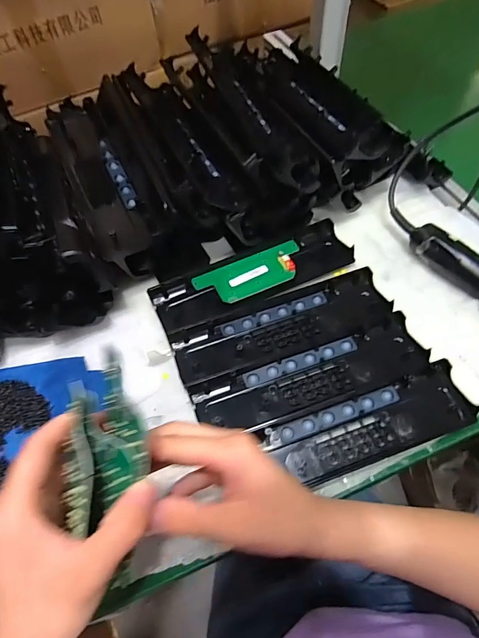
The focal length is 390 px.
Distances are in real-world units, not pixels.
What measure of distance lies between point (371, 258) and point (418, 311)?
10.1 centimetres

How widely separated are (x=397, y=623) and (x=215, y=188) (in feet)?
1.614

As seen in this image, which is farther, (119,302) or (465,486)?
(465,486)

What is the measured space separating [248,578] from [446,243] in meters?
0.482

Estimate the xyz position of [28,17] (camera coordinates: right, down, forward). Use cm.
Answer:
(-42.6, -59.9, 87.5)

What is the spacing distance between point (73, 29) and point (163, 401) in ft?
3.009

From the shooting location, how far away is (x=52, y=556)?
18.1 cm

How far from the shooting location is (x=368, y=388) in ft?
1.286

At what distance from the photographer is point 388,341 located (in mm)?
423

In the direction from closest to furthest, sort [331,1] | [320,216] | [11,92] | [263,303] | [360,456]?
[360,456] < [263,303] < [320,216] < [331,1] < [11,92]

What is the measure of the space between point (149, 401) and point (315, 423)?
175 mm

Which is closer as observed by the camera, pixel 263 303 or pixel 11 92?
pixel 263 303

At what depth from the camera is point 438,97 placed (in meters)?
0.889

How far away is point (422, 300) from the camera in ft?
1.444

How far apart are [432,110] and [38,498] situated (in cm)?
103.2

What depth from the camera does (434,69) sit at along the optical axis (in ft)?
2.831

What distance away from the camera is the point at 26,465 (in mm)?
201

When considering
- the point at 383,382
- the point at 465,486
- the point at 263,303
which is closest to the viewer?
the point at 383,382

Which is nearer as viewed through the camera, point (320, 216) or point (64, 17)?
point (320, 216)

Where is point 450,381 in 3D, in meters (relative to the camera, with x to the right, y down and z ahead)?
(0.216, 0.067, 0.388)

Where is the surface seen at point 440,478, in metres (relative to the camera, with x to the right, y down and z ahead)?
(0.461, 0.371, 0.840)

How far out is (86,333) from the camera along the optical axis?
0.459 m

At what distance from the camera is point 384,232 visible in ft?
1.721
